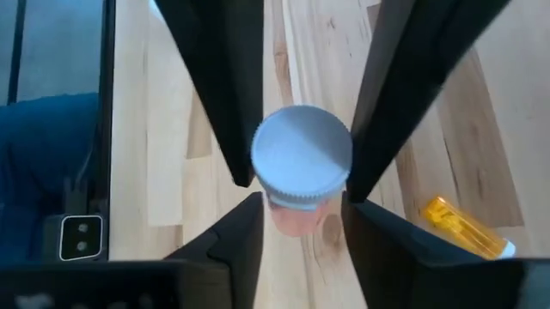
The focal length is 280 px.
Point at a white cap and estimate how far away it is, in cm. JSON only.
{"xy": [302, 137], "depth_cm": 7.7}
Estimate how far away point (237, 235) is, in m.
0.070
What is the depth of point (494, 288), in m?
0.040
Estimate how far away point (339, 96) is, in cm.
27.8
